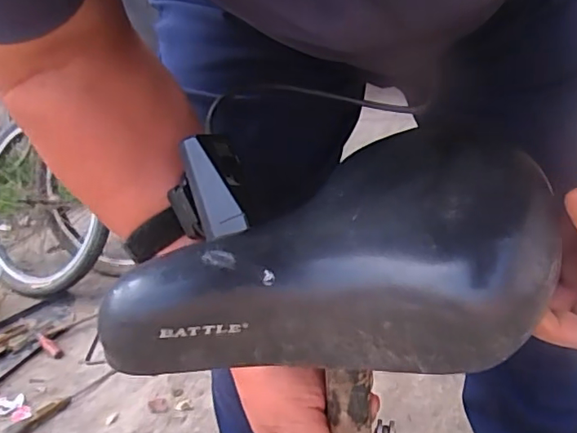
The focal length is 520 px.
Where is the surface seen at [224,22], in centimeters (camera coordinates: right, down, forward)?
(-4.9, -16.1, 43.8)

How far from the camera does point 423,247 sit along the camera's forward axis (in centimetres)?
23.7

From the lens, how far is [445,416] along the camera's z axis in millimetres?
870

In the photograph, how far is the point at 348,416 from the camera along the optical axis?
33.1 centimetres

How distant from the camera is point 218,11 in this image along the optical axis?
1.446ft

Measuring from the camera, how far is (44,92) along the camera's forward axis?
12.70 inches

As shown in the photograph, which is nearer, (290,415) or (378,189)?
(378,189)

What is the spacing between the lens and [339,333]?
0.855 feet

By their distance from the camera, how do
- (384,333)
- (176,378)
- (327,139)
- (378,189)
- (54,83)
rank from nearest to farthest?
(384,333) < (378,189) < (54,83) < (327,139) < (176,378)

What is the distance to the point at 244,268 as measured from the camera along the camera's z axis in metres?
0.27

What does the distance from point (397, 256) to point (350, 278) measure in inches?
0.99

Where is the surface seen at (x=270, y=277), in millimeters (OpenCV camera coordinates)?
(-6, 29, 262)

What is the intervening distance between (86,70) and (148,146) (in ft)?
0.18

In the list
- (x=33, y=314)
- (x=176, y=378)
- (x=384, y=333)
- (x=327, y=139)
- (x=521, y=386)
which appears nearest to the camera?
(x=384, y=333)

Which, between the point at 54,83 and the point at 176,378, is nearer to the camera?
the point at 54,83

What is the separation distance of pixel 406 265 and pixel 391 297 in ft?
0.05

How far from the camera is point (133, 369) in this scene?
0.888 feet

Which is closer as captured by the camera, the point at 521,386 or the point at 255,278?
the point at 255,278

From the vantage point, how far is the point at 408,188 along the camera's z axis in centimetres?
26.6

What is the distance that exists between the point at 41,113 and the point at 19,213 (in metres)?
1.65

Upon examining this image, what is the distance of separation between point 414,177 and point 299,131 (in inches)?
8.38

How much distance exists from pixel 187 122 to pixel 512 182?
8.61 inches

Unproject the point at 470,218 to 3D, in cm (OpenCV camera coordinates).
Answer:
(8.6, 0.1, 23.2)
